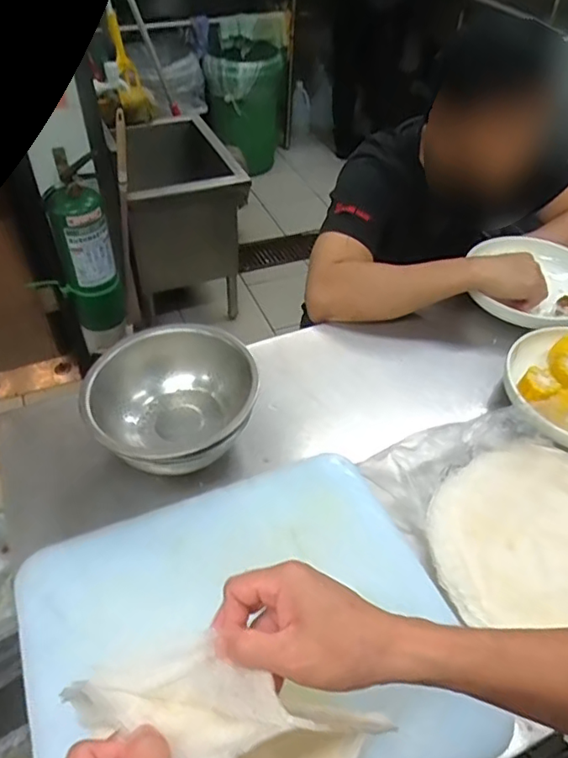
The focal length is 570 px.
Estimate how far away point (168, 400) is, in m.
0.642
